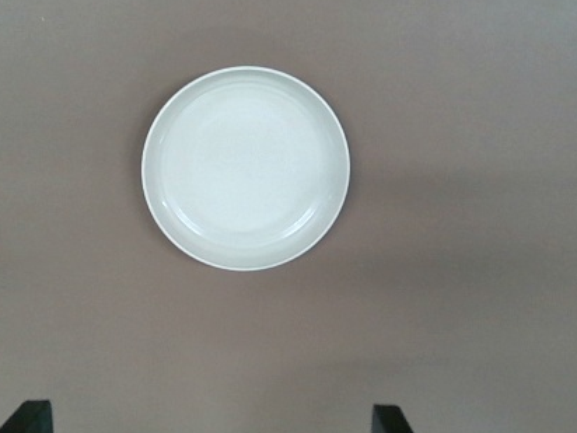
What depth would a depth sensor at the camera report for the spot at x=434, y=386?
64 cm
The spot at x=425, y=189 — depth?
57 cm
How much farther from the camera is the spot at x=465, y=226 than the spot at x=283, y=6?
9 cm
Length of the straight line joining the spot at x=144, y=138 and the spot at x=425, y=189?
29 cm
